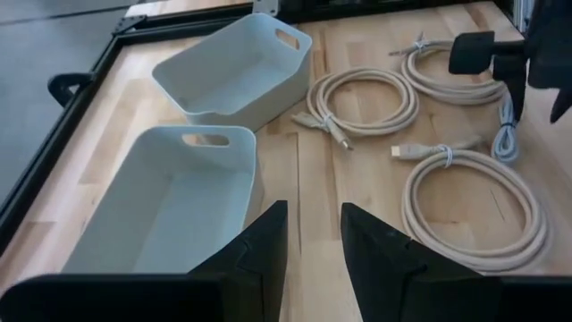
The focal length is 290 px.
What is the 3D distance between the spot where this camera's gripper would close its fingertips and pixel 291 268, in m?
0.204

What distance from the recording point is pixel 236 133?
1.017 feet

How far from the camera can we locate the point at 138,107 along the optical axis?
1.578 ft

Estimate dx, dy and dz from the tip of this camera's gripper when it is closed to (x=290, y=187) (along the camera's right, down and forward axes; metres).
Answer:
(-0.008, 0.010, 0.241)

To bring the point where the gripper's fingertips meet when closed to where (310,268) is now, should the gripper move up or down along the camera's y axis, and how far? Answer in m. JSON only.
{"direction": "down", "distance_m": 0.087}

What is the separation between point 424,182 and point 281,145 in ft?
0.597

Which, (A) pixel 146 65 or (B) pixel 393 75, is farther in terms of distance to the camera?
(A) pixel 146 65

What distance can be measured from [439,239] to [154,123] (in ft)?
1.379

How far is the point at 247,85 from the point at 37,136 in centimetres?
204.7

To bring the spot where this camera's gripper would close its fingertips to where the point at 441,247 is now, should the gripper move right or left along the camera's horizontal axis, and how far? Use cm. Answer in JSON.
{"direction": "right", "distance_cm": 13.7}

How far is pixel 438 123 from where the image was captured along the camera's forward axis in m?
0.376

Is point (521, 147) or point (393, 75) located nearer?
point (521, 147)

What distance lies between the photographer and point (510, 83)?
1.007 ft

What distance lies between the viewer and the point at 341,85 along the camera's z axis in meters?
0.445

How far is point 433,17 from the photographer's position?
20.47 inches

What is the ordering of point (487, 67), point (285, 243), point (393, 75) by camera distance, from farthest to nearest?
point (393, 75) > point (487, 67) > point (285, 243)

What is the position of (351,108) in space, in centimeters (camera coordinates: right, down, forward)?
(9.0, -7.8, 41.3)

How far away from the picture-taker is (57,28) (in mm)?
2819

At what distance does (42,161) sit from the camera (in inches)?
16.49

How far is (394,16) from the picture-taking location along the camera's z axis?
1.772 ft

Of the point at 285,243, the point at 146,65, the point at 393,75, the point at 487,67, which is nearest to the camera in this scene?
the point at 285,243

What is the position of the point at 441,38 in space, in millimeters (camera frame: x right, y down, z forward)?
(242, -196, 452)

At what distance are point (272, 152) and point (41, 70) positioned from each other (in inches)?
114.56

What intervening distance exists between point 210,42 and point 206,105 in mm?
93

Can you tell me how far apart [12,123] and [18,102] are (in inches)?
10.47

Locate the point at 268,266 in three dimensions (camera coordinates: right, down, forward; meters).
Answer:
(-0.005, 0.024, 0.066)

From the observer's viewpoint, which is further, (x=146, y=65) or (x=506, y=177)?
(x=146, y=65)
